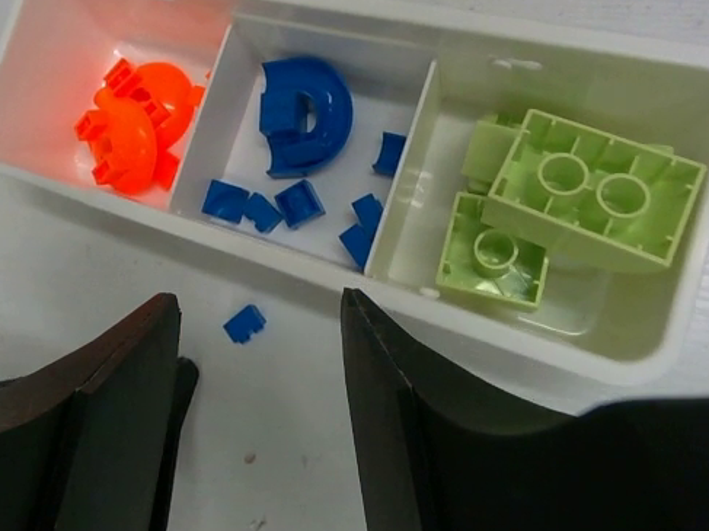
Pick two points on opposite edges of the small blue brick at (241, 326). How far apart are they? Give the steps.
Real span: about 1.8 cm
Opposite edges: (229, 337), (260, 312)
Span in the image = sqrt((260 - 229)^2 + (337 - 312)^2) = 40 px
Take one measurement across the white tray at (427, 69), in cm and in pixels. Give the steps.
Real span: about 9.7 cm
Opposite edges: (312, 281), (393, 2)
Span in the image = sqrt((393 - 312)^2 + (281 - 2)^2) = 291 px
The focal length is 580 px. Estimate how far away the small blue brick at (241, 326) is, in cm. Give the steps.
Distance = focal length * real span / span in the image = 580 * 1.8 / 40 = 26.1 cm
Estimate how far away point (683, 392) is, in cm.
20.0
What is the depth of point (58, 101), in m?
0.284
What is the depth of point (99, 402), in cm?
8.4
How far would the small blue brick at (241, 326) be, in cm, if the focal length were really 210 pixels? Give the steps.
Distance = focal length * real span / span in the image = 210 * 1.8 / 40 = 9.4 cm
